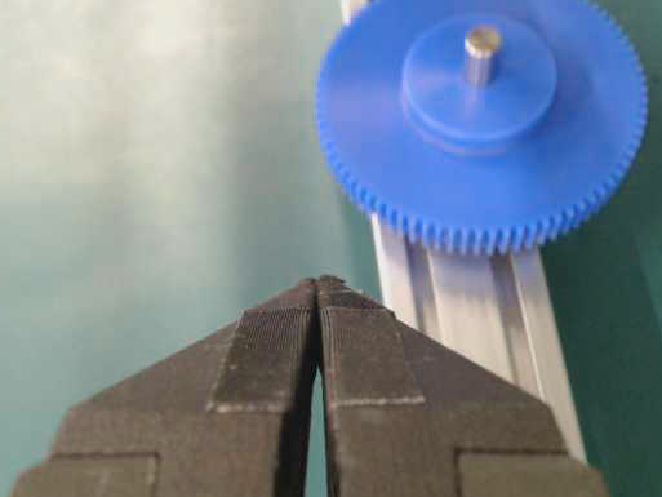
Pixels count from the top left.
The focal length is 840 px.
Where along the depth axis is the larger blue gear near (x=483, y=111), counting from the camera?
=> 0.292 m
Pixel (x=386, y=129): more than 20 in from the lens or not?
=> nope
